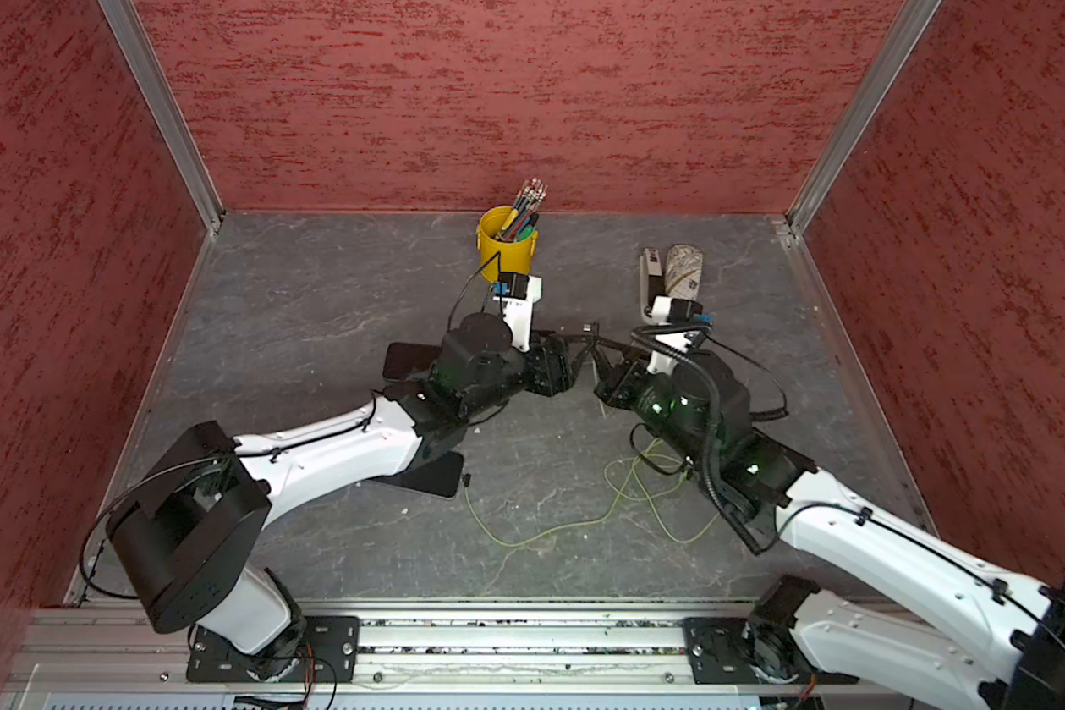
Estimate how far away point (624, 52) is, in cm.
98.5
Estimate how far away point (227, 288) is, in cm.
112.7
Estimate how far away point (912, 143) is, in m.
0.962
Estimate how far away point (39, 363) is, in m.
0.780
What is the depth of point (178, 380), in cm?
102.0
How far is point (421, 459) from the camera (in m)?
0.624
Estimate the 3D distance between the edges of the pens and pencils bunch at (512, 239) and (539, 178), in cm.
11.5
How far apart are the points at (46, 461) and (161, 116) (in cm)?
58.0
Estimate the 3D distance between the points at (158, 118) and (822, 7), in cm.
110.0
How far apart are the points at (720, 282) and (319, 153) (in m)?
0.790
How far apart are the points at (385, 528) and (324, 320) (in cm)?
37.9
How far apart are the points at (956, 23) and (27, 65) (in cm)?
124.6
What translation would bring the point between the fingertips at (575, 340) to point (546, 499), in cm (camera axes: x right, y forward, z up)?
-3.0, 7.9, -23.7
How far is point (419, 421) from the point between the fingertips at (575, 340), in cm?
27.4
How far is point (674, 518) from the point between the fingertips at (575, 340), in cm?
30.9
